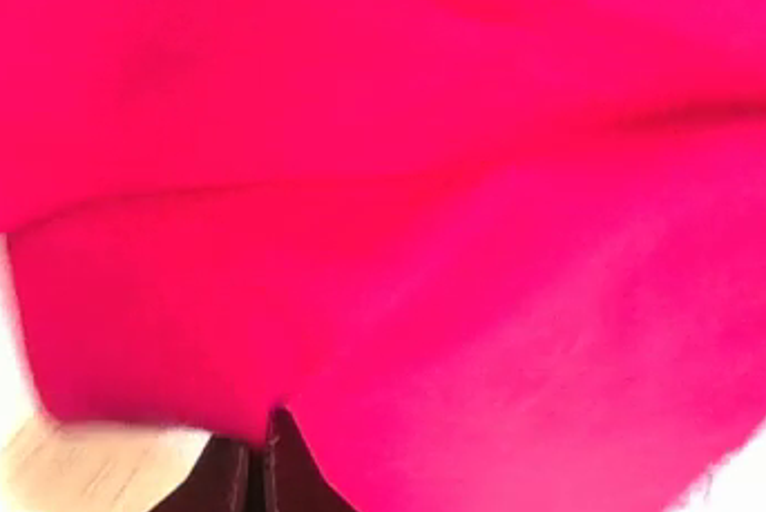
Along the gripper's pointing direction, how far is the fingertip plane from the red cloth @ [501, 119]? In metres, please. Around 0.056 m forward.
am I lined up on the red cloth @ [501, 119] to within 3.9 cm No
